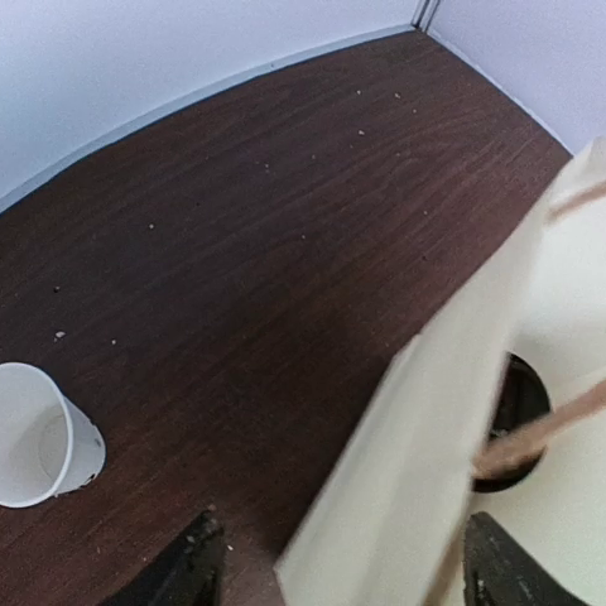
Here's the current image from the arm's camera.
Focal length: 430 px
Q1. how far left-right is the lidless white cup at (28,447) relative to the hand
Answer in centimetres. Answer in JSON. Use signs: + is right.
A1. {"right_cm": -25.0}

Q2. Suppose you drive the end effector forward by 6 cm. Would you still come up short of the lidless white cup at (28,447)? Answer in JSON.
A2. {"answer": true}

